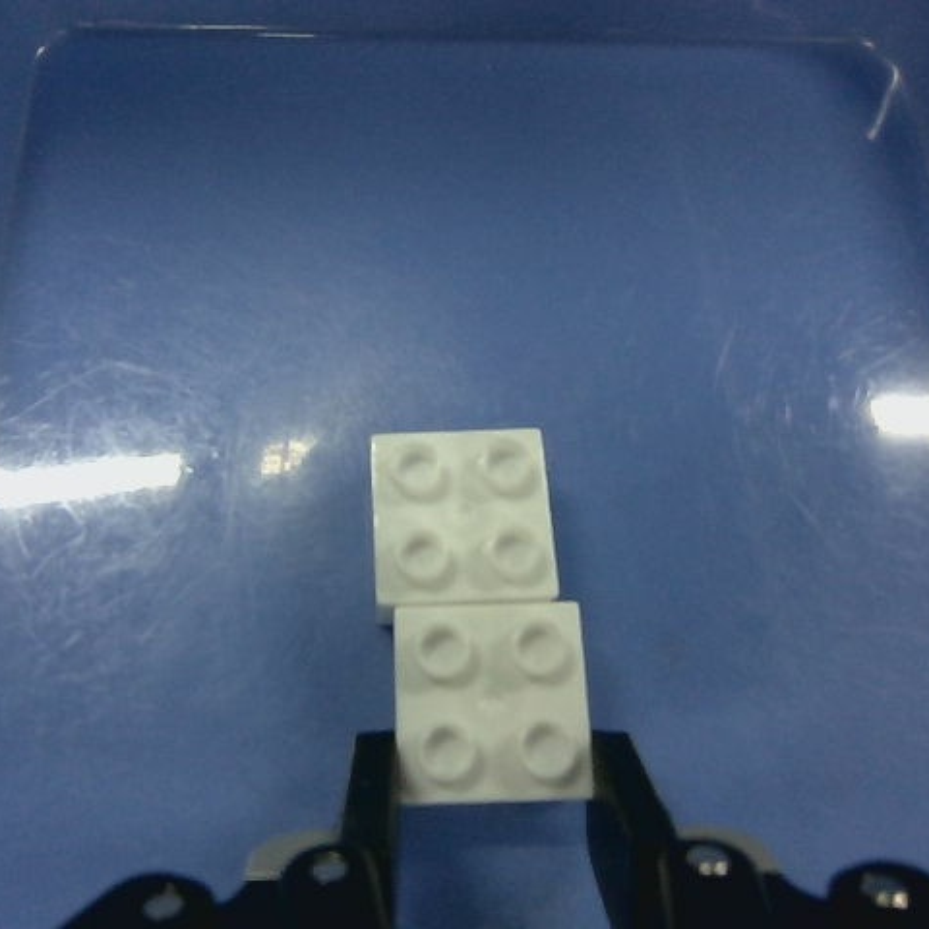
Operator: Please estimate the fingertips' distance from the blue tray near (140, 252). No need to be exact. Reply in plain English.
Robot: Right now, the blue tray near (140, 252) is 13 cm from the gripper tips.
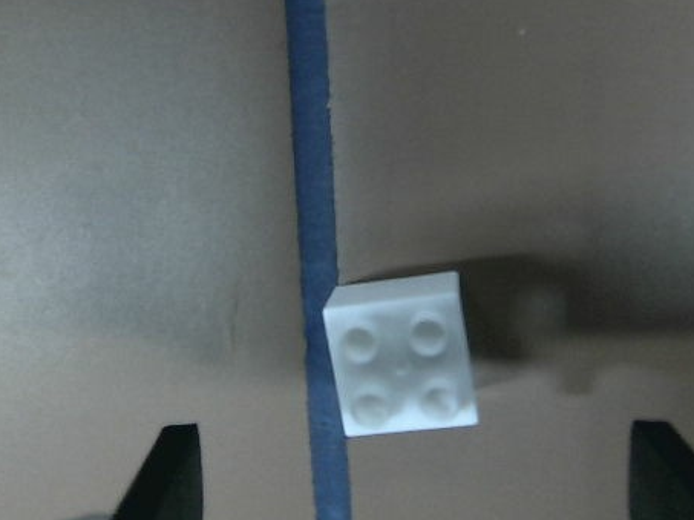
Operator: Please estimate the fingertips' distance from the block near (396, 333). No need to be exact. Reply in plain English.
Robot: Right now, the block near (396, 333) is 2 cm from the gripper tips.
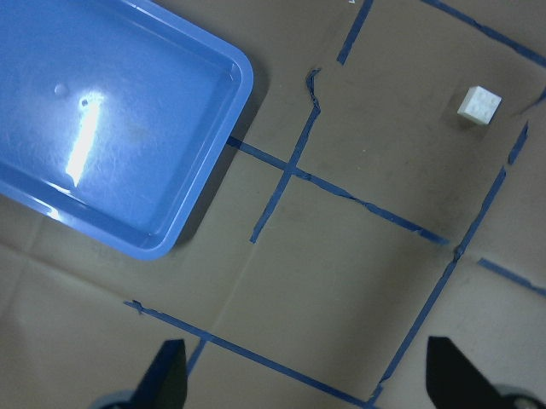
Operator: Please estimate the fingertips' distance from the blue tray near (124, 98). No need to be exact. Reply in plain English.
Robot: Right now, the blue tray near (124, 98) is 40 cm from the gripper tips.
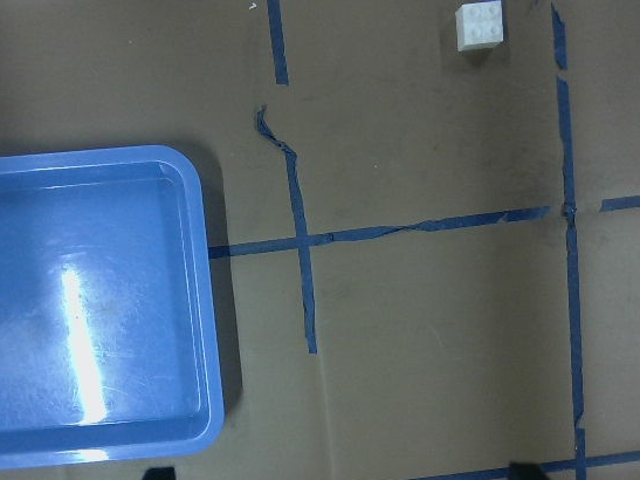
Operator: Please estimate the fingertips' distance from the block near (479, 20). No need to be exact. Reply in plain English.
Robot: Right now, the block near (479, 20) is 41 cm from the gripper tips.
